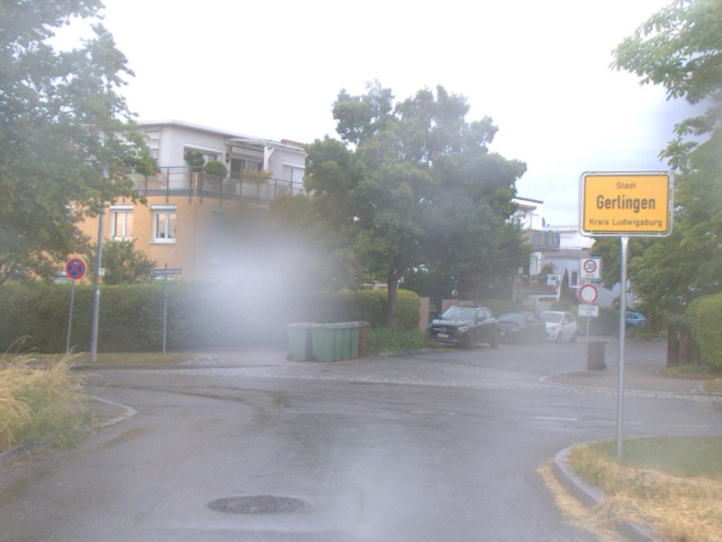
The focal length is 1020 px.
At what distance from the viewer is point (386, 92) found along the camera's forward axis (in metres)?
37.5

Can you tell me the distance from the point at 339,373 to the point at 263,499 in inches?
779

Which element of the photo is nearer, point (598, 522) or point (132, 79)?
point (598, 522)

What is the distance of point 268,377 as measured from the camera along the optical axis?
83.9ft

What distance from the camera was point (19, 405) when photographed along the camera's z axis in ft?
29.2

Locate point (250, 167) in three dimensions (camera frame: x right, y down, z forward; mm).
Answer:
(-5218, -4666, 48502)

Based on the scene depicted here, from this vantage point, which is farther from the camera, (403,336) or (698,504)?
(403,336)

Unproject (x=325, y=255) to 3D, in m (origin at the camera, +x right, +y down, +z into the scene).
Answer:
(-1.14, -0.46, 32.48)

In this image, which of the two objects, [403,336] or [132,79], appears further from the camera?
[403,336]

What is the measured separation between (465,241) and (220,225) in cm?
1160

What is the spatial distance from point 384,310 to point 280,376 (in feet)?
50.6

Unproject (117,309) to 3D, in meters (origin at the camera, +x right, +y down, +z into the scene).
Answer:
(-8.28, 1.26, 34.87)

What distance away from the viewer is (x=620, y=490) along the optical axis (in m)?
7.75

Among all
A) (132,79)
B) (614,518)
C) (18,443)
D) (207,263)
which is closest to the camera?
(614,518)

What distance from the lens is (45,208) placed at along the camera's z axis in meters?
17.2

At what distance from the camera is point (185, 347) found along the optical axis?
34.8 m

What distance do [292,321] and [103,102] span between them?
684 inches

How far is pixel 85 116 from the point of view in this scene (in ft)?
61.3

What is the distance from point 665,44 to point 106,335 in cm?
2539

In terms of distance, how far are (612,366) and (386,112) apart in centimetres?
1187

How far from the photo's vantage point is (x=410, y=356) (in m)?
35.1

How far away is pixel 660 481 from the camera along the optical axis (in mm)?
9045

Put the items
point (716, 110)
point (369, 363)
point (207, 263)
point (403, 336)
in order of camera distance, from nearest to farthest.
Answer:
1. point (716, 110)
2. point (369, 363)
3. point (403, 336)
4. point (207, 263)
